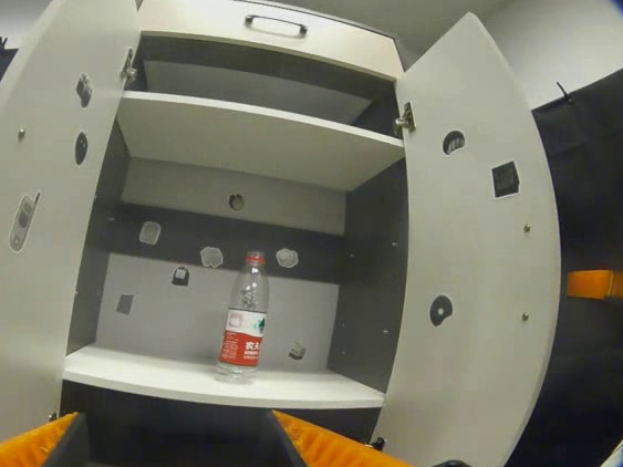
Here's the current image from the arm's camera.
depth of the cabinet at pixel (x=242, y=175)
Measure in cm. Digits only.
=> 73.5
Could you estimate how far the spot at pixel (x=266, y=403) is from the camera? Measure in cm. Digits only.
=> 42.9
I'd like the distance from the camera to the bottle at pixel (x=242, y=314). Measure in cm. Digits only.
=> 49.7
